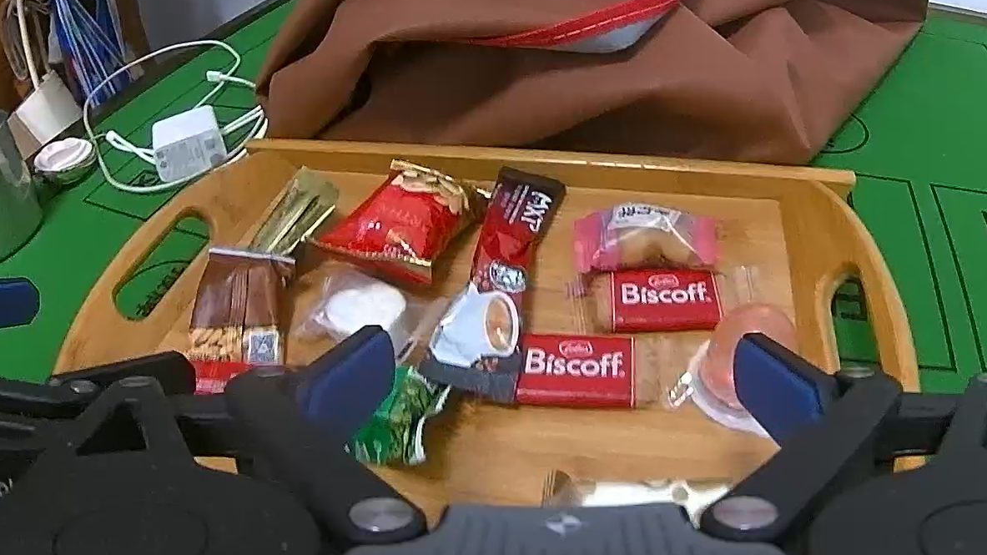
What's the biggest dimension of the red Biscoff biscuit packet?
43 millimeters
